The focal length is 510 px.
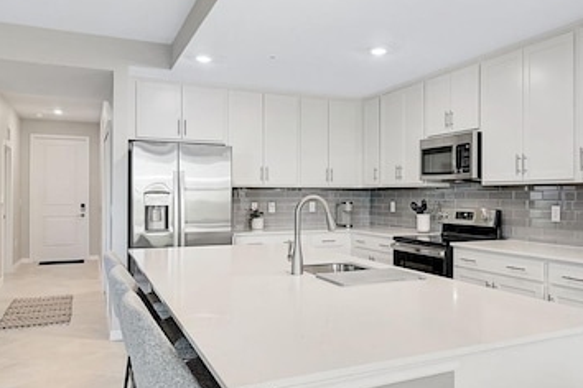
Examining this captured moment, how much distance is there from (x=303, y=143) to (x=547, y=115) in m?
2.63

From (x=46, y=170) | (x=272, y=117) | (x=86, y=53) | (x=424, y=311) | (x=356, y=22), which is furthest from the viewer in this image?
(x=46, y=170)

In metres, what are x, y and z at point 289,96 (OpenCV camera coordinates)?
(-0.01, -1.03, 5.35)

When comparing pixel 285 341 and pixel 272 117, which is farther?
pixel 272 117

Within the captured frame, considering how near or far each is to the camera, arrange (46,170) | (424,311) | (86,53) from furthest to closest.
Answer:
1. (46,170)
2. (86,53)
3. (424,311)

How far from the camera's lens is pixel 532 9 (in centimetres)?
283

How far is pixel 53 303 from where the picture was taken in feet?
19.9

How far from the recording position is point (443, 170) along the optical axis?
423cm

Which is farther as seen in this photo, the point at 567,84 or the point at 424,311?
the point at 567,84

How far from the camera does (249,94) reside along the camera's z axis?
16.9ft

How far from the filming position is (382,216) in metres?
5.84

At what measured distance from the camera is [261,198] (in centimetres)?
558

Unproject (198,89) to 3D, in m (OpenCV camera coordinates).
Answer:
(-0.87, -1.00, 4.95)

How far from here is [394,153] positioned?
505cm

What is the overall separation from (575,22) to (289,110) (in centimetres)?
294

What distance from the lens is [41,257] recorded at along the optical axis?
9.46 metres

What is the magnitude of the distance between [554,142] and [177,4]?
8.94 ft

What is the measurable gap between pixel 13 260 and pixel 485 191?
303 inches

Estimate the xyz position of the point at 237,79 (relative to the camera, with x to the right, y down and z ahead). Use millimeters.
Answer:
(-479, -1061, 4768)

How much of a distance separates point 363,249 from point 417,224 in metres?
0.63

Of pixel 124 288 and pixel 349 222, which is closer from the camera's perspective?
pixel 124 288

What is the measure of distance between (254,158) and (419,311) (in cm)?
372

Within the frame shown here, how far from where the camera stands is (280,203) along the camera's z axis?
5657 mm
